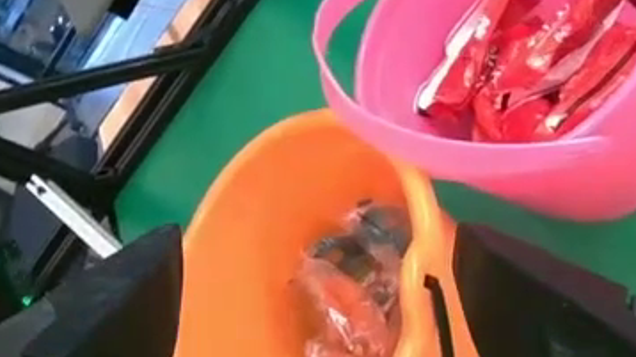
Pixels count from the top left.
the pink bucket at (619,166) left or right of hand	right
the pink bucket at (619,166) depth value	23 cm
the orange bucket at (231,237) offset from gripper (L/R)	left by 4 cm
